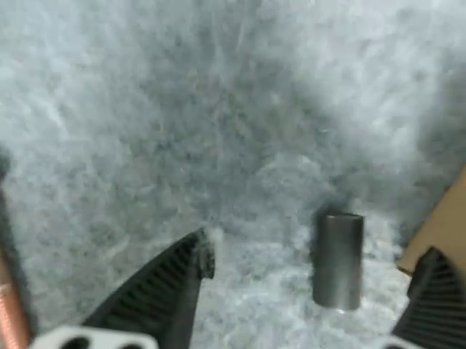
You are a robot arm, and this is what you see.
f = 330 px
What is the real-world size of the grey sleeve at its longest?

0.039m.

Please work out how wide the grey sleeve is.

0.020m.

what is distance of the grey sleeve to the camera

0.132m.

